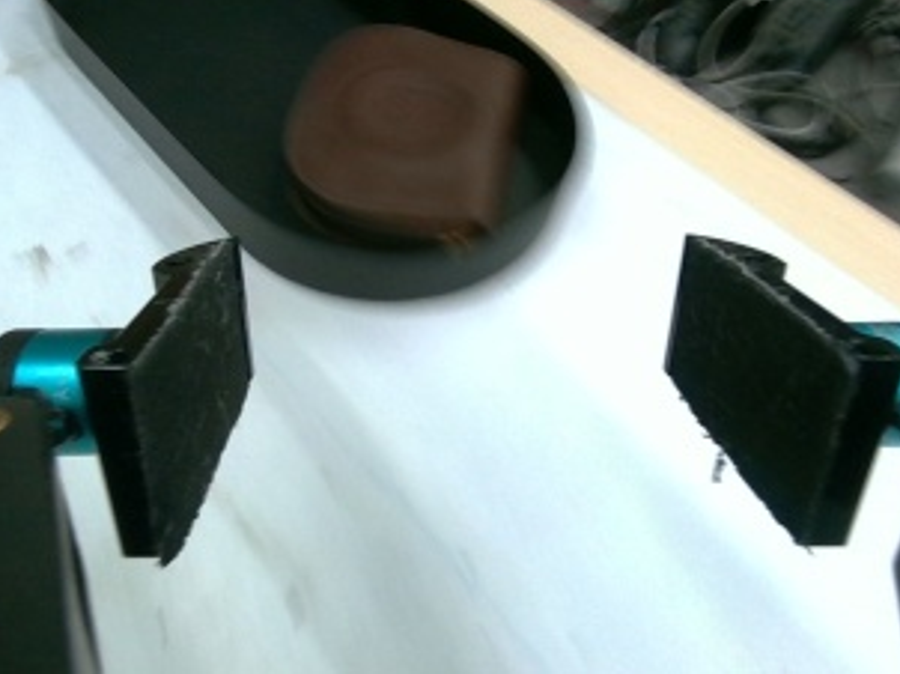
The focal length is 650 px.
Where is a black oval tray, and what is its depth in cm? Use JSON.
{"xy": [195, 34], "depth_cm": 31.8}
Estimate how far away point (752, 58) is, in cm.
137.2
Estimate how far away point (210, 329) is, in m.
0.09
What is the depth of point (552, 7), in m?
0.37
